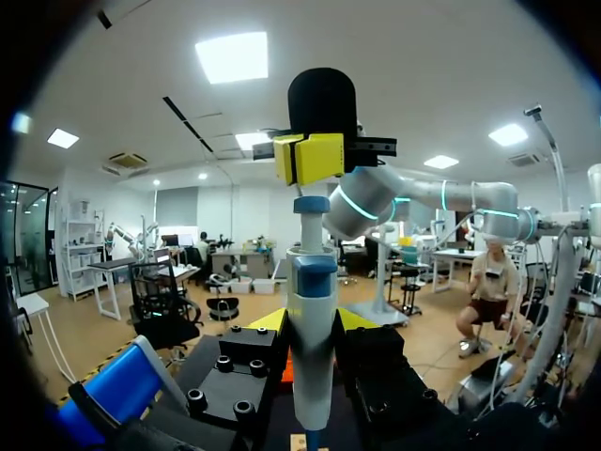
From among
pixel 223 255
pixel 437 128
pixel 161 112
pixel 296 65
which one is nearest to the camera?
pixel 296 65

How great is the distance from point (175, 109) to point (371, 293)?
421.7cm

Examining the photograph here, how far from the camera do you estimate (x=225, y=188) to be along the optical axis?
16.672ft

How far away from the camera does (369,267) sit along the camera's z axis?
5.036 meters

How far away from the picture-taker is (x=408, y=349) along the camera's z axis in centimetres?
157.8

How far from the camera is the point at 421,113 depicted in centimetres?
190.9

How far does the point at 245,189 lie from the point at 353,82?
4173 mm

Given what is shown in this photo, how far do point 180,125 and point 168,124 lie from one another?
0.612 ft

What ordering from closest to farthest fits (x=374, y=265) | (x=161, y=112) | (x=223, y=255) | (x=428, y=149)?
(x=161, y=112) → (x=428, y=149) → (x=223, y=255) → (x=374, y=265)

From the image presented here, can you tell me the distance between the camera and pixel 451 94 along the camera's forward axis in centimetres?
134.9

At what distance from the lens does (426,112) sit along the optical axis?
185.0 cm

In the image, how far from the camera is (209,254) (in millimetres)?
4089

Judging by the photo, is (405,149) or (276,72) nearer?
(276,72)

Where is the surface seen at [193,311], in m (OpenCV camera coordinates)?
(-1.735, 1.139, 2.467)

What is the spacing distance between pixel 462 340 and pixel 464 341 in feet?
0.105

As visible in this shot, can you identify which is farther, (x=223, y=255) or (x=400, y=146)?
(x=223, y=255)

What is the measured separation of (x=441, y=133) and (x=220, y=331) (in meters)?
4.163

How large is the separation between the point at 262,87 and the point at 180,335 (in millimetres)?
2343

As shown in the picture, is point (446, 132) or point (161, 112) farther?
point (446, 132)

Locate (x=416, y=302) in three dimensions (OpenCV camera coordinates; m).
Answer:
(1.774, 1.112, 2.859)

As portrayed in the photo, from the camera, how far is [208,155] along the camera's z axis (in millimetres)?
3238

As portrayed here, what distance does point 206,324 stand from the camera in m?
2.140

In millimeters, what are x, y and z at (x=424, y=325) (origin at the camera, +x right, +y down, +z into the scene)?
(1447, 1136, 2027)
